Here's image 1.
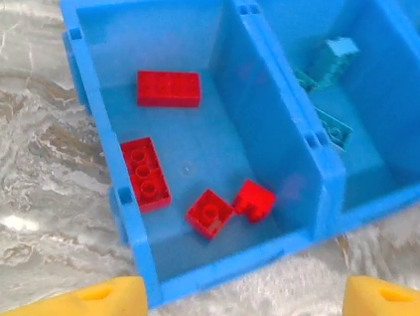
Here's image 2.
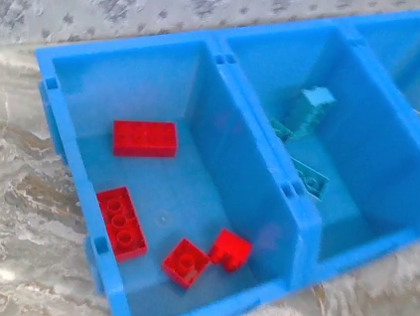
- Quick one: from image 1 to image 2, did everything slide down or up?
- down
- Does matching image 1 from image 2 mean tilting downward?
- yes
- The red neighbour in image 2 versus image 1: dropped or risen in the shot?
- dropped
